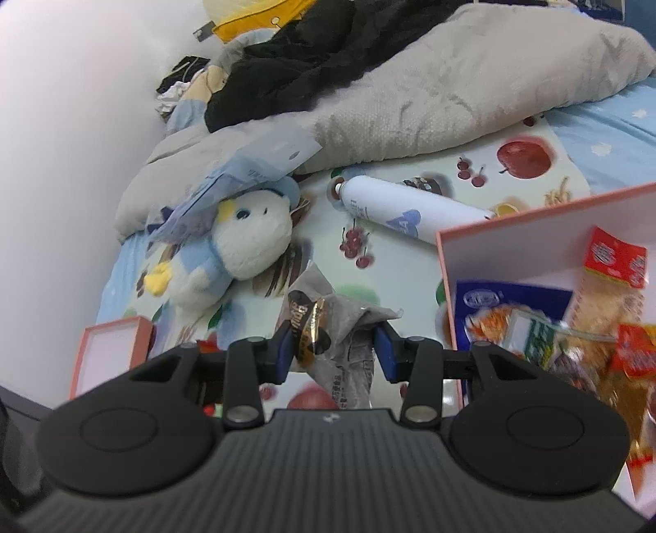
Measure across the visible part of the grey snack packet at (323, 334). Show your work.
Real span ≈ 4.9 cm
Edges: (281, 310), (373, 363)
Span in the image = √((373 − 281)² + (363 − 310)²) = 106 px
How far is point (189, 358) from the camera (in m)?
0.078
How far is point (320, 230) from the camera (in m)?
0.449
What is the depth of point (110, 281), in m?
0.670
